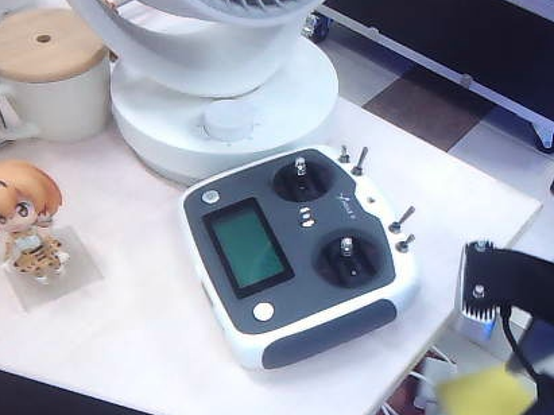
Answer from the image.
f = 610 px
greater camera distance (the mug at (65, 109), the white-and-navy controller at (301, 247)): The mug.
